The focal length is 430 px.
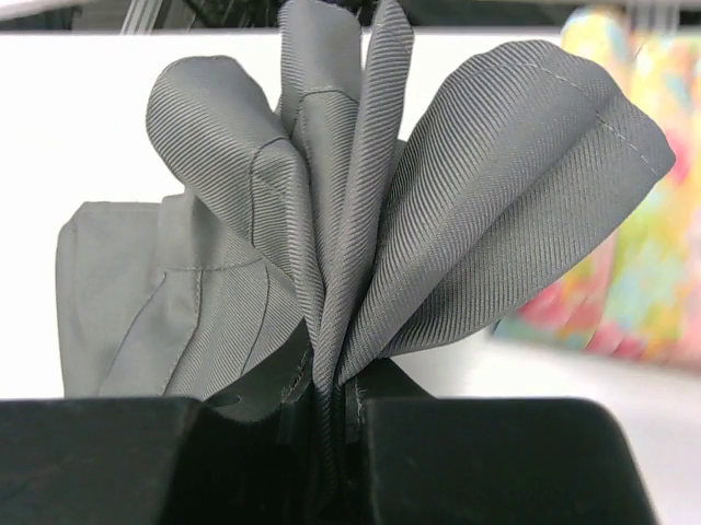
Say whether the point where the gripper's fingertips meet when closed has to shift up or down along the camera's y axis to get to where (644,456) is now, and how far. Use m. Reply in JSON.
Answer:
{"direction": "down", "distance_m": 0.075}

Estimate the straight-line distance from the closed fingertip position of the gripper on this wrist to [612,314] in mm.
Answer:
147

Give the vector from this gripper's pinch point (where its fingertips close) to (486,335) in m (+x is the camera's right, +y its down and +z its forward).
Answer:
(0.080, 0.020, 0.092)

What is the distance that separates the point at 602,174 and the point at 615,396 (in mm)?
174

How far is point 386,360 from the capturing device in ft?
0.323

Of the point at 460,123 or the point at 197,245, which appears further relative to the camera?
the point at 197,245

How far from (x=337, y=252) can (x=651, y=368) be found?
0.215 meters

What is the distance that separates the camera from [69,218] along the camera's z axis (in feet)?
1.034

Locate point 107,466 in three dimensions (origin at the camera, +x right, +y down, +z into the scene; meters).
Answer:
(-0.018, 0.014, 0.031)

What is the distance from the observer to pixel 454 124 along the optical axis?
0.286ft

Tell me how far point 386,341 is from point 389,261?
1.7 centimetres

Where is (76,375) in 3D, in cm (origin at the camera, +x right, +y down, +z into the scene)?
(-17.3, 6.9, 26.9)

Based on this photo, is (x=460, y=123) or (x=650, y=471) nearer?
(x=460, y=123)

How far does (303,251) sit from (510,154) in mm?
46

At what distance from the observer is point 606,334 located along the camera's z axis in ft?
0.686

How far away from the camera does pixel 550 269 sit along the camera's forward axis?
0.319 ft

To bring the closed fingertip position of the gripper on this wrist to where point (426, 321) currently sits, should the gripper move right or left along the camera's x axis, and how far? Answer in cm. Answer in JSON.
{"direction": "right", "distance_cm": 2.2}

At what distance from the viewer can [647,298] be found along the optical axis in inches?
8.33

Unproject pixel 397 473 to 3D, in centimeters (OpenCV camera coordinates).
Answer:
(0.3, 1.5, 3.0)

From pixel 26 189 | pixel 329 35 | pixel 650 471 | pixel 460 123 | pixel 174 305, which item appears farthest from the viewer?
pixel 26 189

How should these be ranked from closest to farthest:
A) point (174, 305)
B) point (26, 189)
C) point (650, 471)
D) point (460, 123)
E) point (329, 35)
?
point (460, 123), point (329, 35), point (650, 471), point (174, 305), point (26, 189)

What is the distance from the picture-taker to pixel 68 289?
0.948ft

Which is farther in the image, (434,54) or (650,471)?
(434,54)

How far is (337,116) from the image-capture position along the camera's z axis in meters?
0.098

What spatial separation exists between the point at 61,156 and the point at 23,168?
0.111 ft

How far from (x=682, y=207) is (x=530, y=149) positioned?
19.1cm

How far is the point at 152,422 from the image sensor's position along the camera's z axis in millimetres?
33
